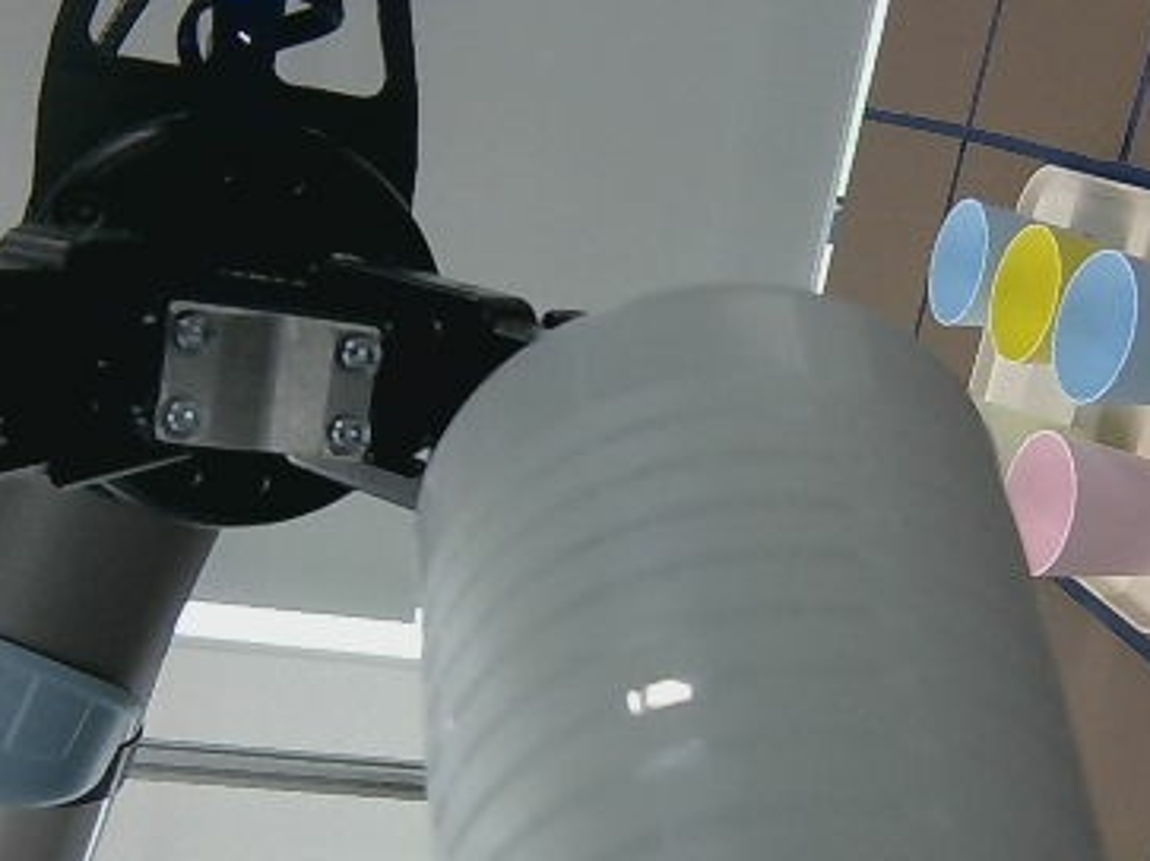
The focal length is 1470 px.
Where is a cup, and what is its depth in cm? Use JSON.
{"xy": [1104, 508], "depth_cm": 72.9}
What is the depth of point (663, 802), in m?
0.116
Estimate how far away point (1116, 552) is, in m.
0.741
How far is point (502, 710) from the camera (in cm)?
13.1
